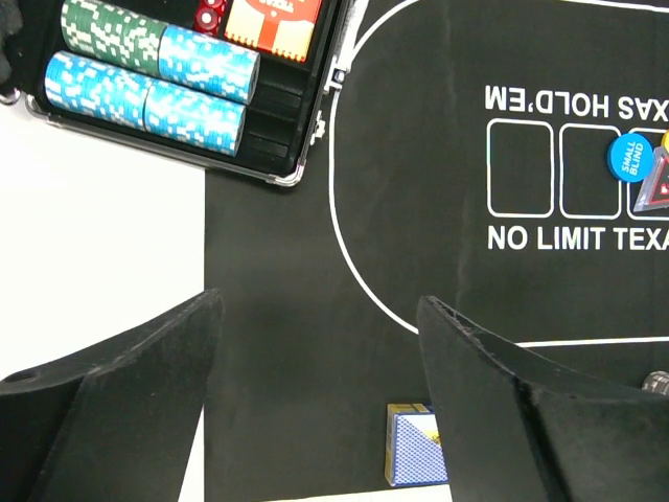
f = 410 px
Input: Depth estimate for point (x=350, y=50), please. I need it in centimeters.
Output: Depth: 36.1 cm.
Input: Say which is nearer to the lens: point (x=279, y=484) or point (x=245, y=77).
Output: I'd say point (x=245, y=77).
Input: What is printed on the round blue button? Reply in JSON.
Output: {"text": "SMALL BLIND"}
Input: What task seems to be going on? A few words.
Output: Handling or tidying poker set pieces
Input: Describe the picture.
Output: Two dark gripper fingers reach over a black poker mat with white markings, with an open case of green and blue chips, red dice and an orange card box at the upper left, a blue-patterned box near the bottom, and some game markers at the right.
